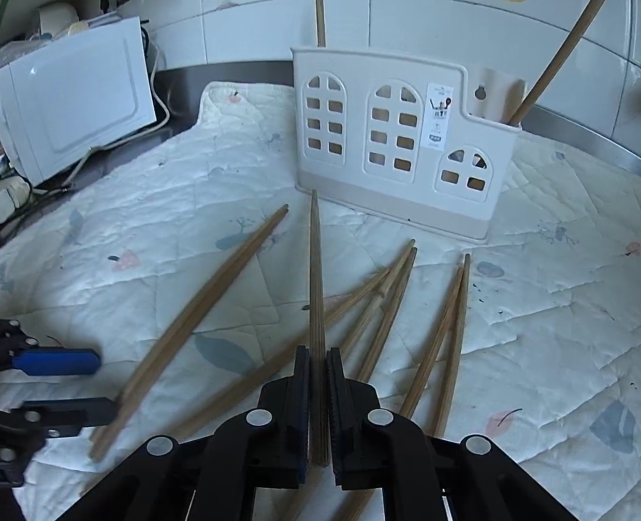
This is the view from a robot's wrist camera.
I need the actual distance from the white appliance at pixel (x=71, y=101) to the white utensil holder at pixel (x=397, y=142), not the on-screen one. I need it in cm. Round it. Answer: 55 cm
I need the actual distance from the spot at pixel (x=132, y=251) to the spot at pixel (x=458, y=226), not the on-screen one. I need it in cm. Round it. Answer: 28 cm
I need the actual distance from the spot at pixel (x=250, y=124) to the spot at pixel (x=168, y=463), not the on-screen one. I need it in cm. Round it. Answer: 50 cm
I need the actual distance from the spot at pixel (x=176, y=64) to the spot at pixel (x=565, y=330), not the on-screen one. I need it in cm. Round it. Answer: 77 cm
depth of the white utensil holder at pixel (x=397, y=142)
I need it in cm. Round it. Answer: 23 cm
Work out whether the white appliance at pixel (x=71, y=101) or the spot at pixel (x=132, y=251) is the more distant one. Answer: the white appliance at pixel (x=71, y=101)
